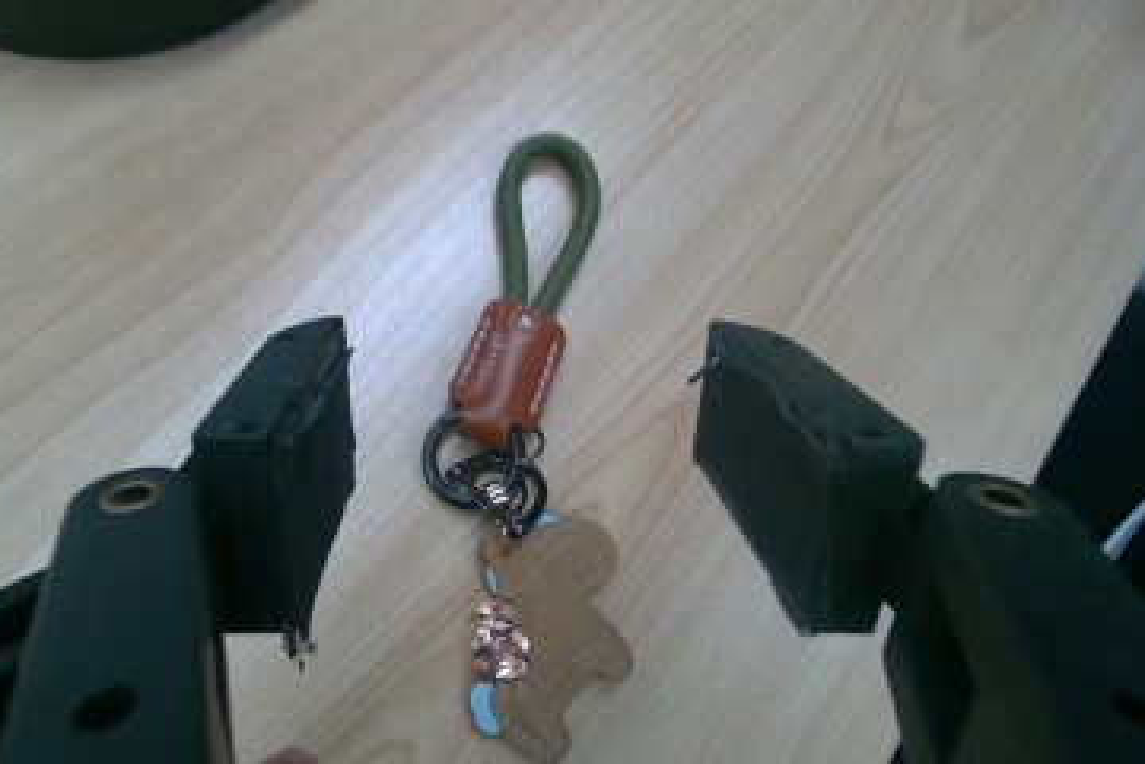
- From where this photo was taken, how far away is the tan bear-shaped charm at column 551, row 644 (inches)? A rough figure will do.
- About 7 inches
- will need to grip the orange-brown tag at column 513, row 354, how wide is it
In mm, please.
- About 24 millimetres
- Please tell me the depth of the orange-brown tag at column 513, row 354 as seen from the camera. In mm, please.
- About 187 millimetres
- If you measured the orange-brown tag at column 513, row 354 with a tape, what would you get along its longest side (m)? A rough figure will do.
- About 0.04 metres
